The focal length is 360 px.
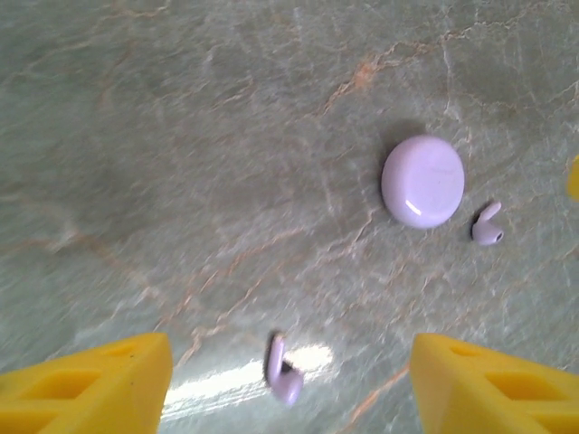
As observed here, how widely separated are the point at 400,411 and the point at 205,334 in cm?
13.2

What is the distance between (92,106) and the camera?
13.4cm

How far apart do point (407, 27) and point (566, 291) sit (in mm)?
238

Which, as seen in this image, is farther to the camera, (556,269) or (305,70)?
(556,269)

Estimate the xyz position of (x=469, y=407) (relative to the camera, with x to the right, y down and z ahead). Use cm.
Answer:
(3.3, 3.4, 6.3)

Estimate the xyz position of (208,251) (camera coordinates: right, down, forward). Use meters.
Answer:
(-0.034, 0.015, 0.156)

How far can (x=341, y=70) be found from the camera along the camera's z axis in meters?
0.18

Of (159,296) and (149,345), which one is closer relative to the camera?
(149,345)

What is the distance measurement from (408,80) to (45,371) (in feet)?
0.67

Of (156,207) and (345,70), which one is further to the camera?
(345,70)

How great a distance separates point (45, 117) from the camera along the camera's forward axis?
12.8 cm

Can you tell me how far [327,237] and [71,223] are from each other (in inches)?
4.47

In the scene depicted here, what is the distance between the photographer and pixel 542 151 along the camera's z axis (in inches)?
9.96

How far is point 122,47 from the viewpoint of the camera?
0.14 meters

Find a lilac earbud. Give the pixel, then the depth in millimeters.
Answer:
(284, 378), 167 millimeters

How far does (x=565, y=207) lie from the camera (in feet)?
0.88

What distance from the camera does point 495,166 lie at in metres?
0.23

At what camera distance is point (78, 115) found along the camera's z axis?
0.434ft
